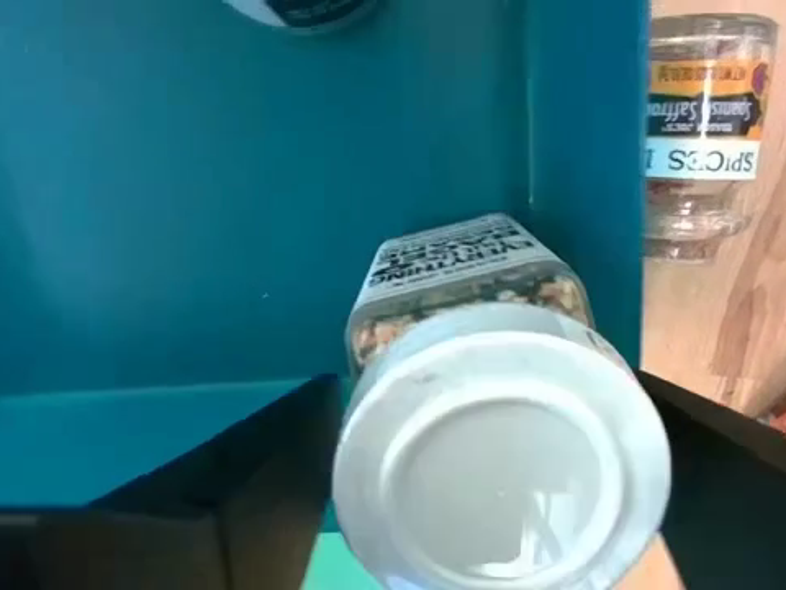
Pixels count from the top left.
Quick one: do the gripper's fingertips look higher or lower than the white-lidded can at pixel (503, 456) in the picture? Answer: higher
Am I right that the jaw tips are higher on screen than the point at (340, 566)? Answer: yes
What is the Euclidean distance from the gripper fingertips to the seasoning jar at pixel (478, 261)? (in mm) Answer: approx. 27 millimetres
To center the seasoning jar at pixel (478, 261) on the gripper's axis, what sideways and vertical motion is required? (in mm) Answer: left by 1 millimetre and up by 25 millimetres
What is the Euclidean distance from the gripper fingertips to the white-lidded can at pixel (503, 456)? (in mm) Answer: approx. 41 millimetres
